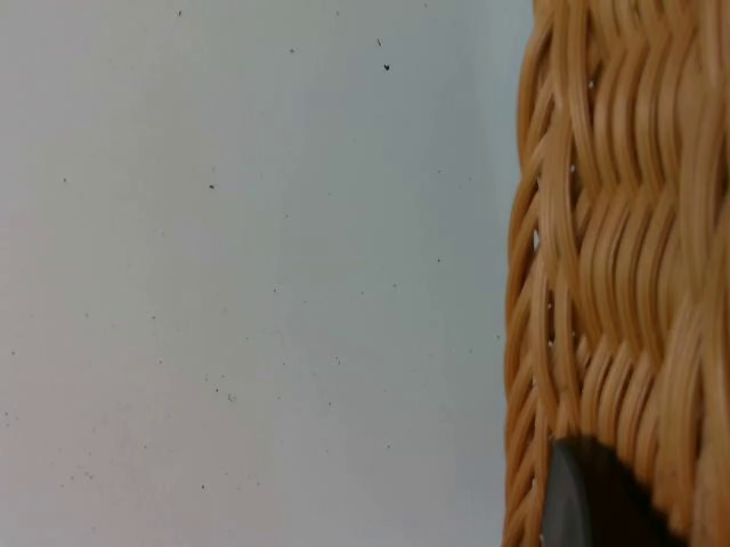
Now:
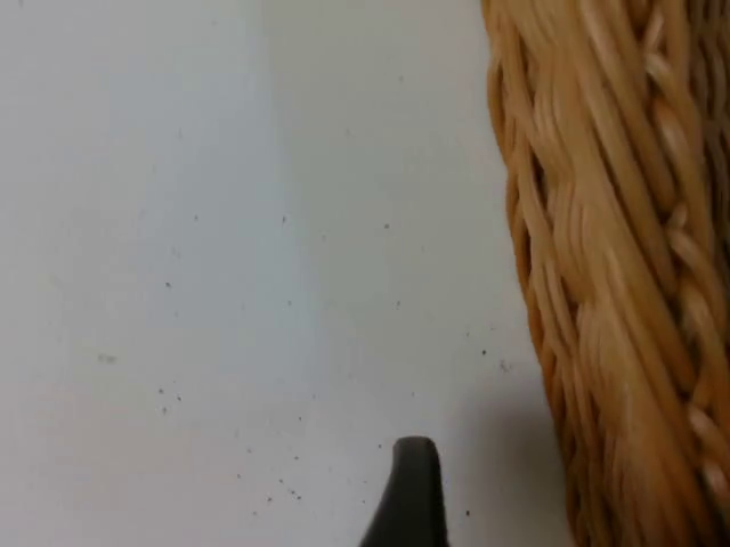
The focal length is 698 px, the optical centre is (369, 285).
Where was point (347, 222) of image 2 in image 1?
[130, 315]
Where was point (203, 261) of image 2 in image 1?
[38, 340]
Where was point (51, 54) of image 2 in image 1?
out of view
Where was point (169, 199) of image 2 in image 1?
[18, 305]
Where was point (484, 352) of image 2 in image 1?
[218, 390]
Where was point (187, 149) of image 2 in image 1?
[30, 277]
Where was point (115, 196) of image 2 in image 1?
out of view
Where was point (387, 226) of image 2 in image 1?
[156, 316]
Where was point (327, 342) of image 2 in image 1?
[116, 385]
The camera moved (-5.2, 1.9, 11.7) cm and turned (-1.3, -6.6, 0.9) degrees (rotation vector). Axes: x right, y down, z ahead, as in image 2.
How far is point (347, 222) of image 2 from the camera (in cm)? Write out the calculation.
Same point in image 1: (130, 315)
Lens distortion: small
With the camera's turn undone = (130, 315) rotated by (1.3, 6.6, -0.9) degrees = (217, 301)
Disparity in x = 217 − 347 = -130 px
Pixels from centre = 217 − 369 = -152 px
Depth = (focal length × move right − pixels from centre × move ahead) ÷ disparity = (698 × (-5.2) − (-152) × 11.7) ÷ (-130) = (-3629.6 − (-1778.4)) ÷ (-130) = -1851.2 ÷ (-130) = 14.2 cm
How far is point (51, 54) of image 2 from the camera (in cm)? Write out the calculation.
Same point in image 1: out of view, so can't triangulate
Depth ≈ 12.7 cm
